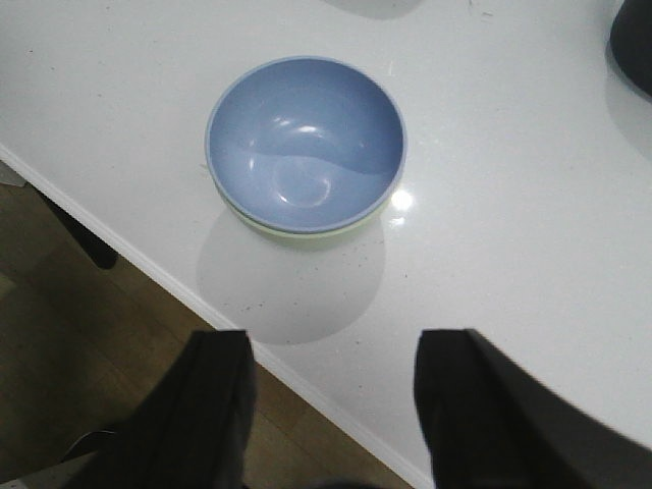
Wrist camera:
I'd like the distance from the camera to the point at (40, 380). 107.2 centimeters
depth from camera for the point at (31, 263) 120.8 centimeters
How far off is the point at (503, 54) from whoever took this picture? 47.5 centimeters
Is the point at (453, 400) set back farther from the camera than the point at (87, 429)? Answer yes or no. No
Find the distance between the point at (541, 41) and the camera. 48.3 centimeters
